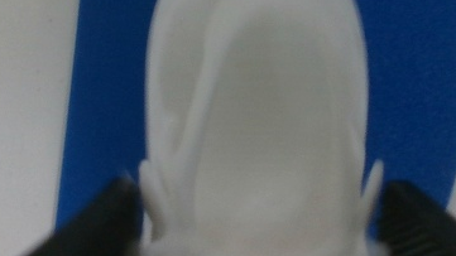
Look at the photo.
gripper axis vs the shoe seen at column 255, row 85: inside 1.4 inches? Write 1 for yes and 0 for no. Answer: 1
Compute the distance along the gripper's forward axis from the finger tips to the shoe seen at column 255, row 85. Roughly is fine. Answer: Something like 3 centimetres.
